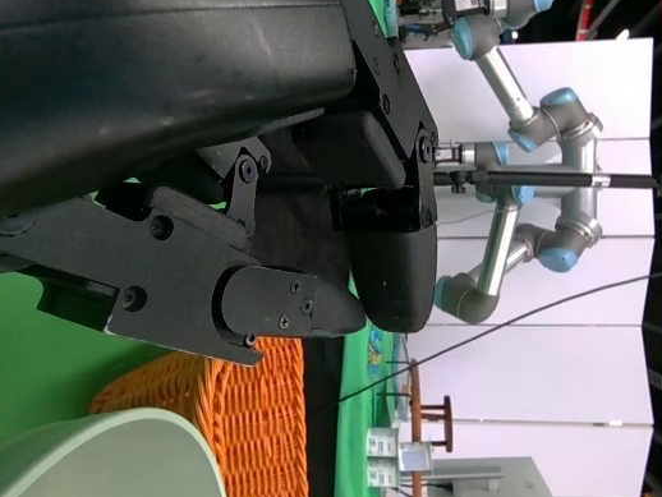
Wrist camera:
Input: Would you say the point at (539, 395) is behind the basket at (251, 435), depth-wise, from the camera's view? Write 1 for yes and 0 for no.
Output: 1
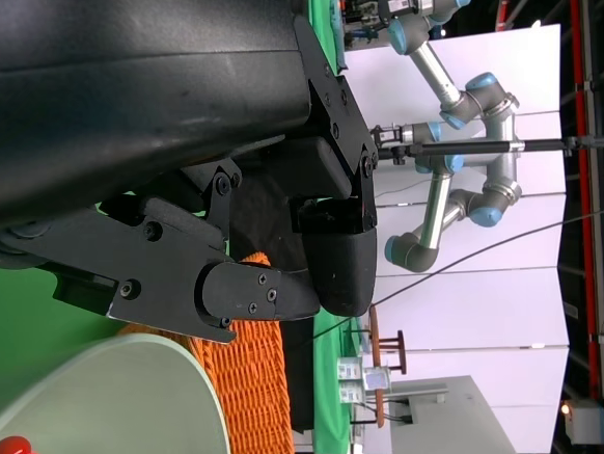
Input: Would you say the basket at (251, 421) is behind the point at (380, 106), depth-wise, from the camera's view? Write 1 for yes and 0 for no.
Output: 0
